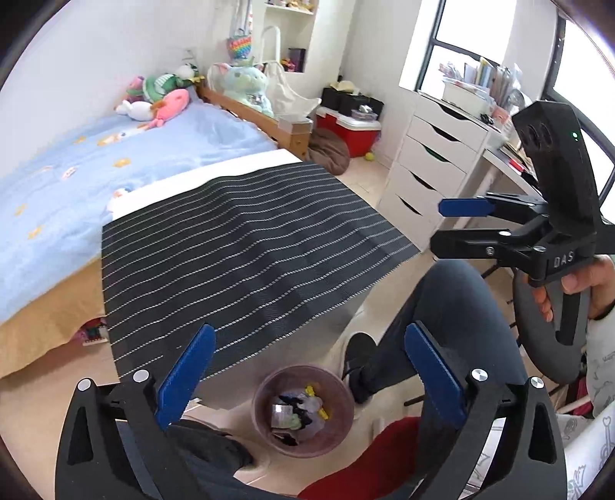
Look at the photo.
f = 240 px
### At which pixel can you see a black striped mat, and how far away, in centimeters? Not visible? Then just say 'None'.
<250, 246>, 29.3 cm

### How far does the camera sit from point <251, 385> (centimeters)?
Roughly 45.7 cm.

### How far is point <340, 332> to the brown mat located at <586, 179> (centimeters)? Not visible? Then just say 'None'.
None

